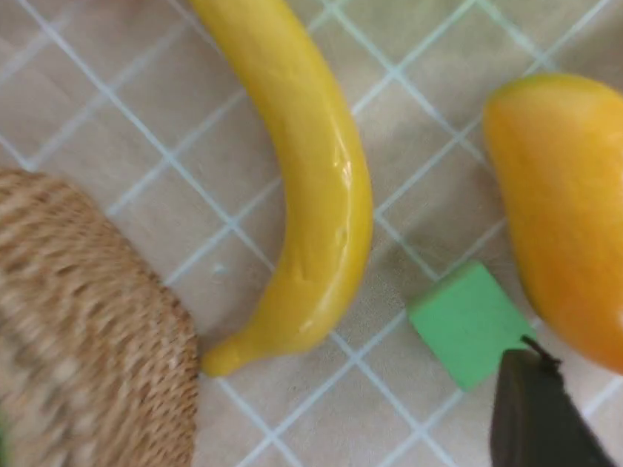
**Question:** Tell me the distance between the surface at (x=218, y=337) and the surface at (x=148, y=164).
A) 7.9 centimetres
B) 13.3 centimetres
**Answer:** A

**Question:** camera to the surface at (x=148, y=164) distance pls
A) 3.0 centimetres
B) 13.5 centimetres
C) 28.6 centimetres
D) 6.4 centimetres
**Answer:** C

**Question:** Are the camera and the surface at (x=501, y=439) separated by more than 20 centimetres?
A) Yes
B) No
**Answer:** B

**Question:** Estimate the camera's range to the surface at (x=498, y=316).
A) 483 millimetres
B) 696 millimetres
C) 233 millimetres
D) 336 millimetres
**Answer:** C

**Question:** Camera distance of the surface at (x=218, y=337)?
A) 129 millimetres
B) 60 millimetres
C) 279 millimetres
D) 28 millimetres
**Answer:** C

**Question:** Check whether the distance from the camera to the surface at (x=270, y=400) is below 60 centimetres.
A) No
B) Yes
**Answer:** B

